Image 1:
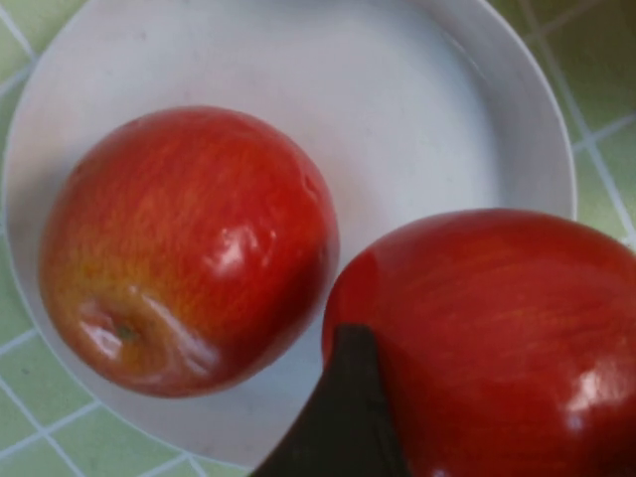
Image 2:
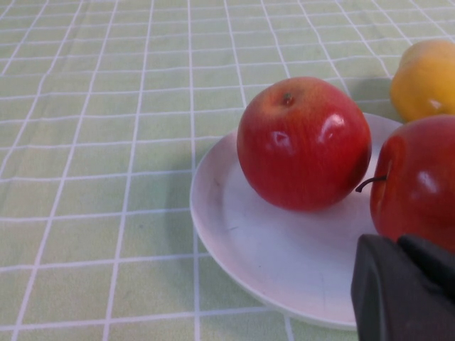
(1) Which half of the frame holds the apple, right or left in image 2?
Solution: right
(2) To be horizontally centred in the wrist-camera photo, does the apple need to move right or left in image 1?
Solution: right
